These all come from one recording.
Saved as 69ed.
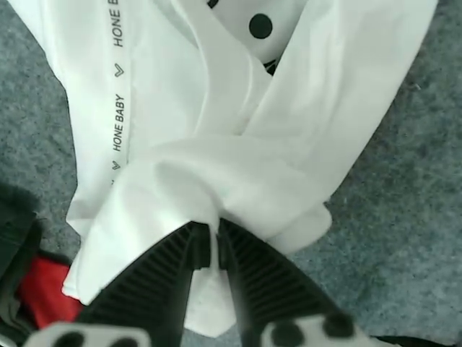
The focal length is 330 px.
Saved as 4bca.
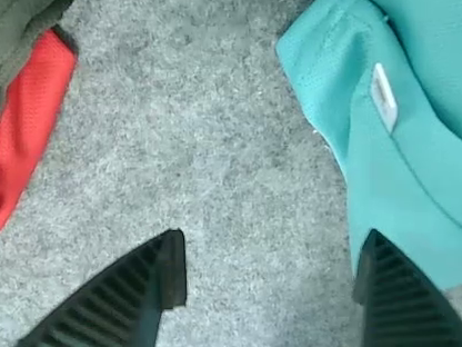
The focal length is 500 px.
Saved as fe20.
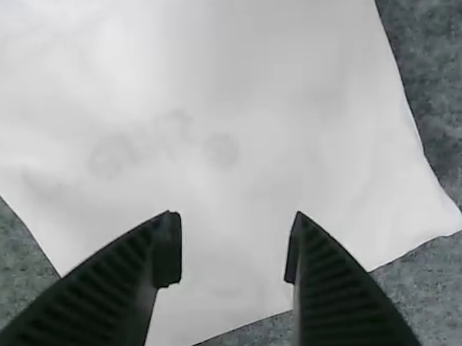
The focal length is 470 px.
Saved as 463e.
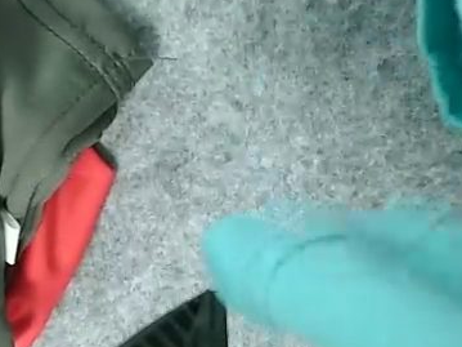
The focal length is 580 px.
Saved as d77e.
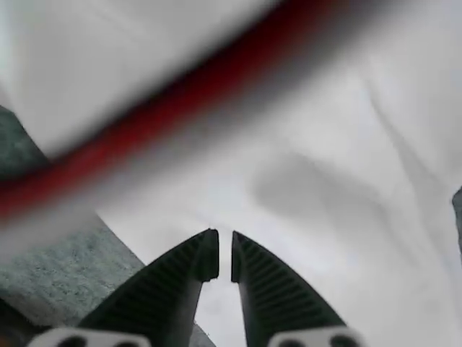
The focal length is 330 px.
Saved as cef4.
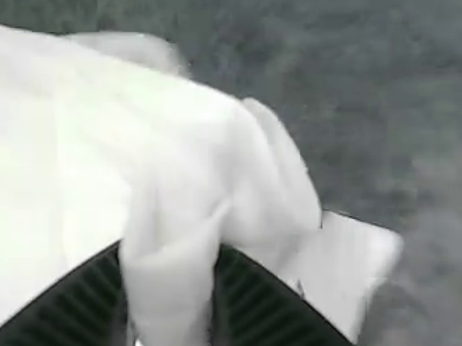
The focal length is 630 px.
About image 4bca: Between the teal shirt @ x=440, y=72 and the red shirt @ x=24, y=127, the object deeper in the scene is the teal shirt.
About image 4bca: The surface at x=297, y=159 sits 19cm from the camera.
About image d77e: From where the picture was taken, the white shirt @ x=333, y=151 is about 15cm away.
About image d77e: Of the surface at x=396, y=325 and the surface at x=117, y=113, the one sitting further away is the surface at x=396, y=325.
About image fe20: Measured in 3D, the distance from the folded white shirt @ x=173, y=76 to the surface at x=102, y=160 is 4cm.
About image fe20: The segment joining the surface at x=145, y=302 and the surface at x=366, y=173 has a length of 11cm.
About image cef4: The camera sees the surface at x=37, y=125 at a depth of 17cm.
